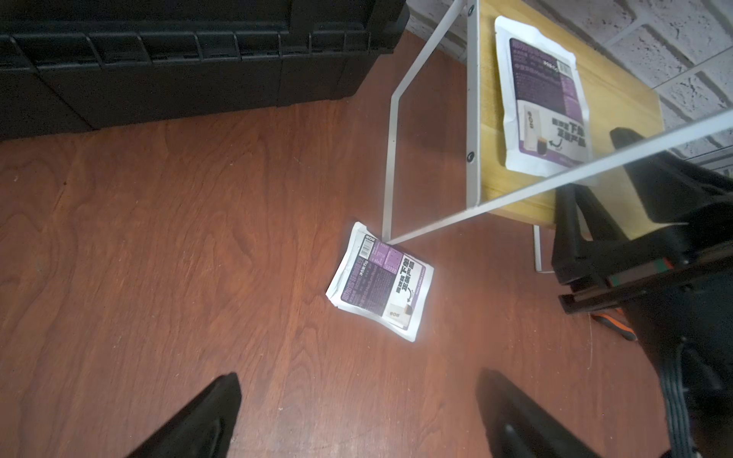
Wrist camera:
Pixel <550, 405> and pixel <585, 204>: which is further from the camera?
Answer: Pixel <550, 405> is deeper.
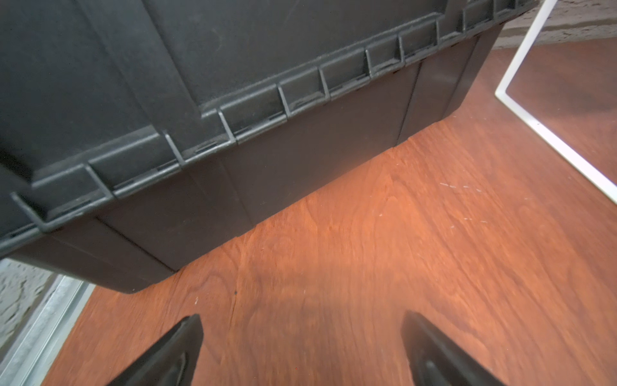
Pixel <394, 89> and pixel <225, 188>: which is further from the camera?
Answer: Pixel <394, 89> is deeper.
